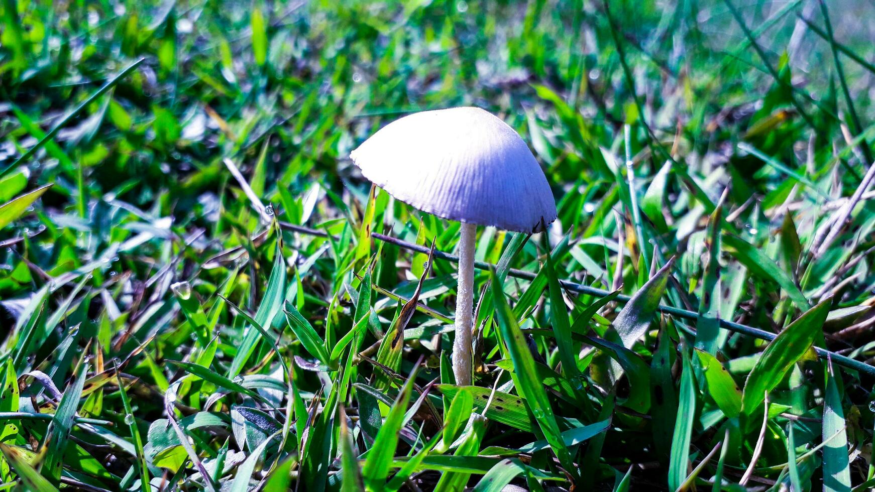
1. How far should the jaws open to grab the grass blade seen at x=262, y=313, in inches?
about 0.2 inches
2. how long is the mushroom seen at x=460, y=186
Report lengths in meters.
about 0.056 meters
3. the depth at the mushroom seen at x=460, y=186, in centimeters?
about 13.6 centimeters
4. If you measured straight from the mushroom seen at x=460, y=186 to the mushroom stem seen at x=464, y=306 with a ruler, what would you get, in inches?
about 1.4 inches
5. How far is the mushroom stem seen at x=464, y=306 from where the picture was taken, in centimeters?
about 16.0 centimeters
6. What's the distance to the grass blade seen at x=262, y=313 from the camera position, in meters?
about 0.188 meters
